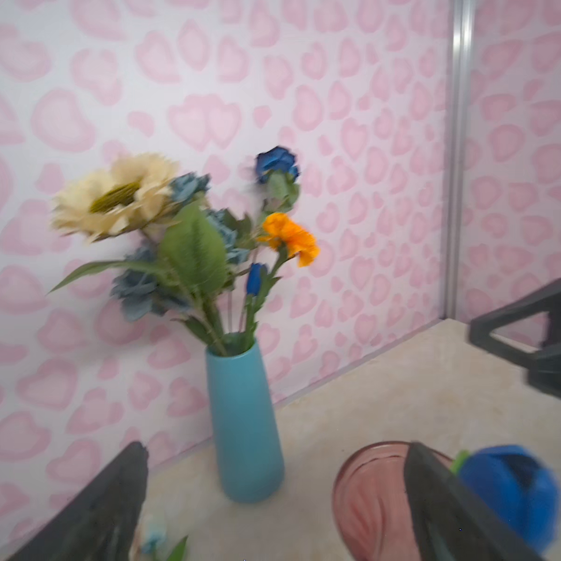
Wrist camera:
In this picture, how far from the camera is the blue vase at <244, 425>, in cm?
40.9

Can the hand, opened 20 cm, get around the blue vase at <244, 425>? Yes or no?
Yes.

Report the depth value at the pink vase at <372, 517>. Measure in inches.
8.6

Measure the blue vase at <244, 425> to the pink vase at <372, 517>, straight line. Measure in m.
0.220

